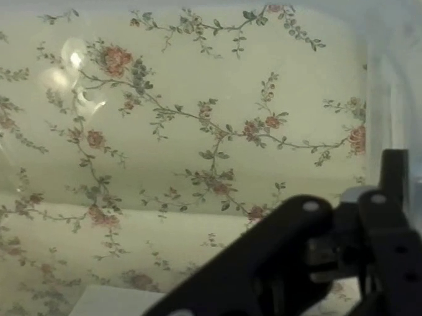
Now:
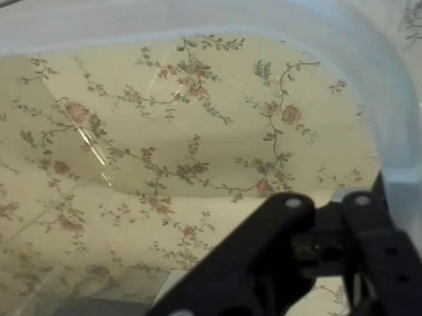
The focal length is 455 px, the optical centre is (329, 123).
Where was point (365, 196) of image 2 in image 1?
on the gripper
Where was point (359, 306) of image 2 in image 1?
on the gripper
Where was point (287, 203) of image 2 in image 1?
on the gripper
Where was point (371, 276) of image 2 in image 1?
on the gripper
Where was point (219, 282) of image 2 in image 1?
on the gripper
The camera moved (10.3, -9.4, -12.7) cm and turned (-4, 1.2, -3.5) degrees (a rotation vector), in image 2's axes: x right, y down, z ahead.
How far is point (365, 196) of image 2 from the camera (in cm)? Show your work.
Same point in image 1: it moves with the camera, so can't triangulate
Depth by eye ~ 13.0 cm
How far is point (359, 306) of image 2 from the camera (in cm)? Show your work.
Same point in image 1: it moves with the camera, so can't triangulate
Depth by eye ~ 9.0 cm
